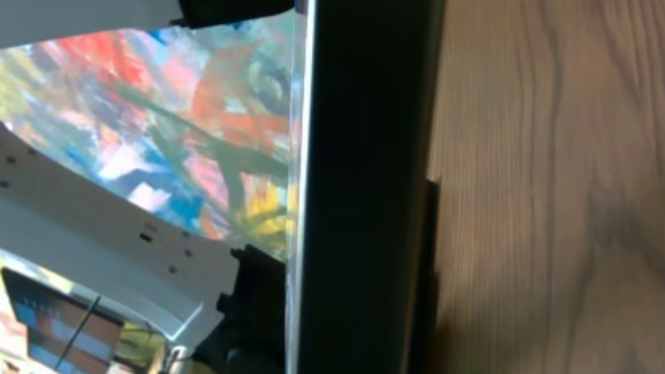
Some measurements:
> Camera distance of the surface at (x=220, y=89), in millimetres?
992 millimetres
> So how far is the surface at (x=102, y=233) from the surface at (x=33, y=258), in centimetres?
4.4 centimetres
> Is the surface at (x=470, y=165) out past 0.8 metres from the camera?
No
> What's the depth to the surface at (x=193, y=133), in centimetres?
109.0 centimetres
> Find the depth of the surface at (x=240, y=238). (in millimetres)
1353 millimetres
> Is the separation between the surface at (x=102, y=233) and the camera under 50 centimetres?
Yes
